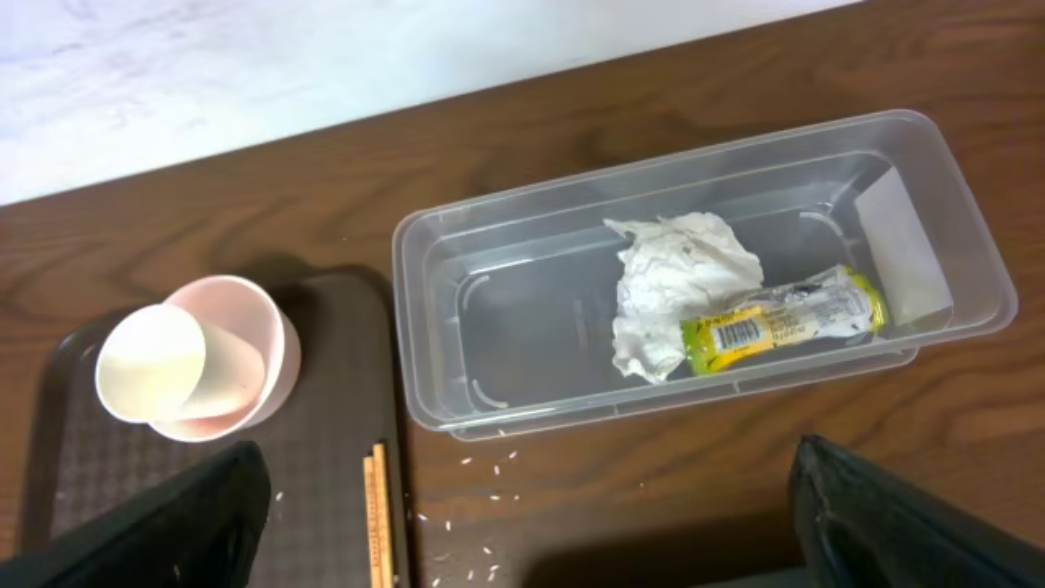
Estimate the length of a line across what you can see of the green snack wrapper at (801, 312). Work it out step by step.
Real span ≈ 13.3 cm
Opposite edges: (685, 342), (878, 293)
Span in the image = √((878 - 685)² + (342 - 293)²) = 199 px
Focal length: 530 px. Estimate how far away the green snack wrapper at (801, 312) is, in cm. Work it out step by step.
Depth = focal length × real span / span in the image = 530 × 13.3 / 199 = 35.4 cm
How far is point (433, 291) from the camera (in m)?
0.384
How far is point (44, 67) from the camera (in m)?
0.373
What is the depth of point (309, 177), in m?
0.468
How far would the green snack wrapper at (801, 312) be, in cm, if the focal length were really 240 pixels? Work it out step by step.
Depth = focal length × real span / span in the image = 240 × 13.3 / 199 = 16.0 cm
